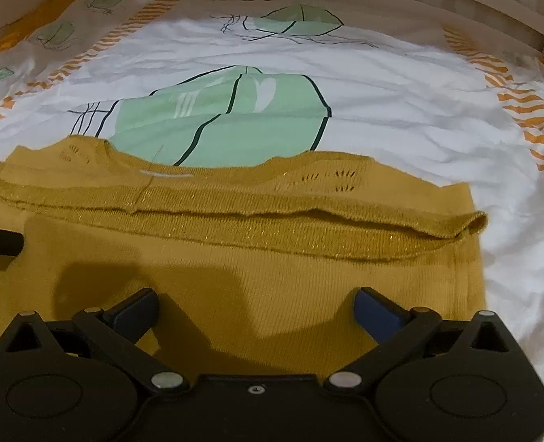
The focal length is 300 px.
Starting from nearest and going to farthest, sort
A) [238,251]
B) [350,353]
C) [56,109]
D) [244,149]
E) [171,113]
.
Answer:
[350,353], [238,251], [244,149], [171,113], [56,109]

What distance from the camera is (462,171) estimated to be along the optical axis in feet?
0.685

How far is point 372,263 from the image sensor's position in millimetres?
144

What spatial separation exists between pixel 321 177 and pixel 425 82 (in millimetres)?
286

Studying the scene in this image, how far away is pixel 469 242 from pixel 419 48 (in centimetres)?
50.2

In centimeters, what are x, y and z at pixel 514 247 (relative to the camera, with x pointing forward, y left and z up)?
(15.9, -16.8, -1.8)

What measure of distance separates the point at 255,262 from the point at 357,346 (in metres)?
0.063

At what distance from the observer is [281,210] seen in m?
0.142

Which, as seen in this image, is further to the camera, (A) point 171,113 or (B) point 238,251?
(A) point 171,113

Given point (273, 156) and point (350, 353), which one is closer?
point (350, 353)

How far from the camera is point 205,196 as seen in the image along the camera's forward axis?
15.2 centimetres

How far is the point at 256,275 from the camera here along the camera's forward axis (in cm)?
14.3

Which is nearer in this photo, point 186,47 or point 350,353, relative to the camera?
point 350,353

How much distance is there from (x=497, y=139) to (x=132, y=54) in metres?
0.584

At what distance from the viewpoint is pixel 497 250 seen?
0.521 ft

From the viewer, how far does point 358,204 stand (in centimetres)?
13.9

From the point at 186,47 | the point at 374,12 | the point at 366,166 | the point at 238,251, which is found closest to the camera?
the point at 238,251

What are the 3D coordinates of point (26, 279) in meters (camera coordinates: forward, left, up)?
(0.139, 0.151, -0.036)

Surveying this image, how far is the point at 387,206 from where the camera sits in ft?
0.453

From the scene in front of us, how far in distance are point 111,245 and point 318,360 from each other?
0.411ft

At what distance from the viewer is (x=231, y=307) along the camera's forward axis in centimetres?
13.3

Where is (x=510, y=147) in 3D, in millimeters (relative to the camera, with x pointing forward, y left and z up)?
(250, -263, 80)

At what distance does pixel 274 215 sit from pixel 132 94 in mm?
272
